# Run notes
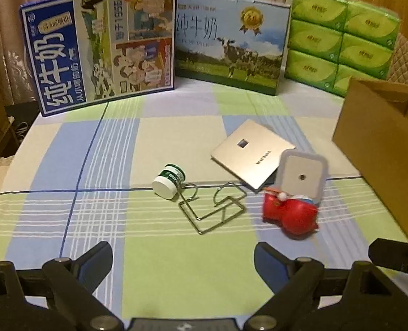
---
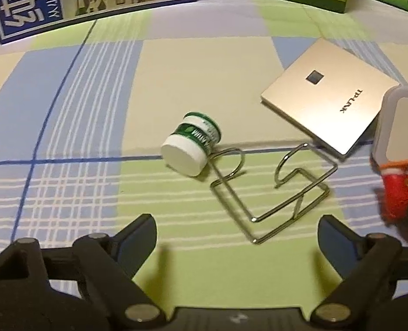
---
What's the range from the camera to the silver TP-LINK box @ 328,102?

24.1 cm

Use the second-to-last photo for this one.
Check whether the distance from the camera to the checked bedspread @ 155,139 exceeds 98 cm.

no

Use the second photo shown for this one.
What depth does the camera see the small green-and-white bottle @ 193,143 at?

20.3 cm

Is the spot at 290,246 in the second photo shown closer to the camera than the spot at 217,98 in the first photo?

yes

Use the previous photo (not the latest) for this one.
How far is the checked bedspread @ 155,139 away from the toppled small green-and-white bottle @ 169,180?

12.2 cm

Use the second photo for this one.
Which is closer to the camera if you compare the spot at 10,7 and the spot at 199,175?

the spot at 199,175

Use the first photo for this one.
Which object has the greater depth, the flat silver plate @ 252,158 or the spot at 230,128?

the spot at 230,128

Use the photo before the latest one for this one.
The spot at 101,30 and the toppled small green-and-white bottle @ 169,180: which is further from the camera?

the spot at 101,30

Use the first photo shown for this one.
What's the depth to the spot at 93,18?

37.9 cm

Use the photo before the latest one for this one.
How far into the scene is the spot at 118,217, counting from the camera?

29.7 cm

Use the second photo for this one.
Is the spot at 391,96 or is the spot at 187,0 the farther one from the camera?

the spot at 187,0

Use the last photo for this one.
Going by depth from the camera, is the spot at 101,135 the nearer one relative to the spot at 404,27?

yes

